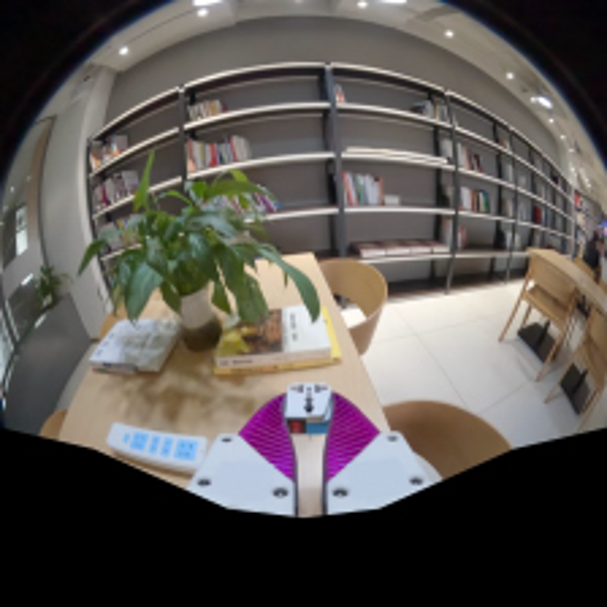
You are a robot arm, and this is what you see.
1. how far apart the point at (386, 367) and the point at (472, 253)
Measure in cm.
Roughly 148.9 cm in a straight line.
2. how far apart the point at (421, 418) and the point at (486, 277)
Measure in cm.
Roughly 267.4 cm in a straight line.
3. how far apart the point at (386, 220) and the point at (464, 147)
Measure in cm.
Roughly 115.1 cm in a straight line.
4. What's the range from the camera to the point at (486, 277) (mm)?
Roughly 2135 mm from the viewpoint.
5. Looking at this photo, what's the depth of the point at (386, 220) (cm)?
It's about 195.9 cm away.
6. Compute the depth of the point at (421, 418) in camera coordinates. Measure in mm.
Roughly 339 mm from the viewpoint.
